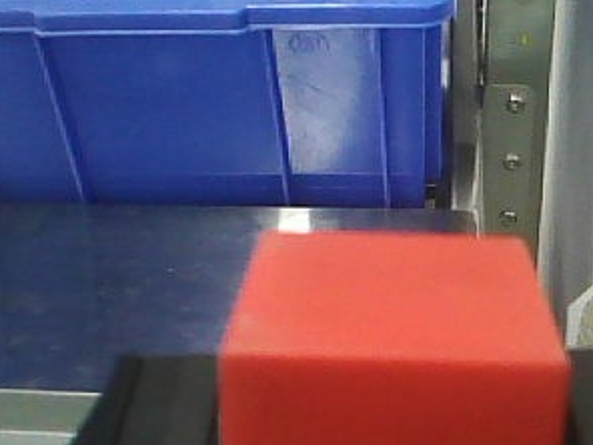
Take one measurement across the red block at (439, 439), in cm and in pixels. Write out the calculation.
Actual size ≈ 3.2 cm
Edges: (221, 432), (561, 443)
Size in the image = √((561 − 221)² + (443 − 432)²) = 340 px
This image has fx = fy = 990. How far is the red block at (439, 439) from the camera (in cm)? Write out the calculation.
Distance from the camera = focal length × actual size / size in the image = 990 × 3.2 / 340 = 9.3 cm
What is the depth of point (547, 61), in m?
0.695
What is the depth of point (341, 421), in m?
0.089
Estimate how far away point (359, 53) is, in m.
0.562
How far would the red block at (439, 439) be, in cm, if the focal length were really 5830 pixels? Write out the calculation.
Distance from the camera = focal length × actual size / size in the image = 5830 × 3.2 / 340 = 54.9 cm
